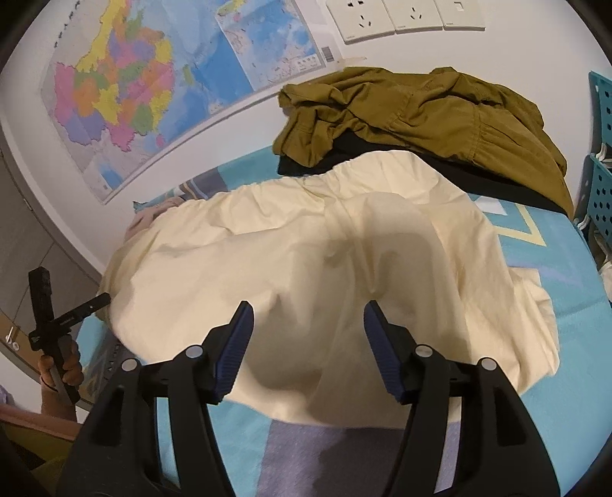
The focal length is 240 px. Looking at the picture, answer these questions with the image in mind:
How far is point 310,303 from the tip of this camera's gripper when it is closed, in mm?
33

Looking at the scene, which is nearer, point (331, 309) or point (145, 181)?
point (331, 309)

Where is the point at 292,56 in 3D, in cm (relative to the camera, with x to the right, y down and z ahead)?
(-2.6, -30.8, 28.5)

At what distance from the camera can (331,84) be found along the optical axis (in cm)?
26.0

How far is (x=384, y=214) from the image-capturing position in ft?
0.568

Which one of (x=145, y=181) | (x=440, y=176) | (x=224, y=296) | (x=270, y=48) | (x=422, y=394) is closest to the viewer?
(x=422, y=394)

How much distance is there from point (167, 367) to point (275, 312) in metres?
0.096

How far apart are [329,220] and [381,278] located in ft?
0.226

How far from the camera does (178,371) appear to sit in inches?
2.42

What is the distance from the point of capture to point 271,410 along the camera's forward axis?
0.136m

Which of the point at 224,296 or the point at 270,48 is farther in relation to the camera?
the point at 270,48

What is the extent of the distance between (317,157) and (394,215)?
0.176 m

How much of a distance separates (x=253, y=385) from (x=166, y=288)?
0.124 metres

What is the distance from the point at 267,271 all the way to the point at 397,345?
12.0 cm

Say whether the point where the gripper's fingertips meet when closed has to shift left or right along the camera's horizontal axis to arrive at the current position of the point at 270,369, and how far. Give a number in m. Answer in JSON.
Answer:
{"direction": "left", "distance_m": 0.027}

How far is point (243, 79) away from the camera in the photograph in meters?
0.325

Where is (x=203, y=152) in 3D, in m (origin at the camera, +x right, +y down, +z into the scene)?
(-0.233, -0.212, 0.458)

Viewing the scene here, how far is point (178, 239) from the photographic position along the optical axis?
0.849 feet

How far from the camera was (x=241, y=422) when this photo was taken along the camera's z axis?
0.496 feet

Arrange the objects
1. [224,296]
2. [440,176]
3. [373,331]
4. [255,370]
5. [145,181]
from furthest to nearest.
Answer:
[145,181], [440,176], [224,296], [255,370], [373,331]

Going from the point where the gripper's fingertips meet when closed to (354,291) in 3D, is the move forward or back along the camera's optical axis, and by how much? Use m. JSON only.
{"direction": "forward", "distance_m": 0.033}

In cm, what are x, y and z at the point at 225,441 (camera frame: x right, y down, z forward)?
(-7.1, 16.6, 14.0)

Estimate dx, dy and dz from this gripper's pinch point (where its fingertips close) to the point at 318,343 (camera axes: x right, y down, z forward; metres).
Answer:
(0.006, 0.028, 0.021)

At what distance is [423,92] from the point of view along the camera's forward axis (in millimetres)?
211

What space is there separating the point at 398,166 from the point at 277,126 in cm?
27.0

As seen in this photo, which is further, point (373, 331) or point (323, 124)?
point (323, 124)

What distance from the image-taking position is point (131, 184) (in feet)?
1.841
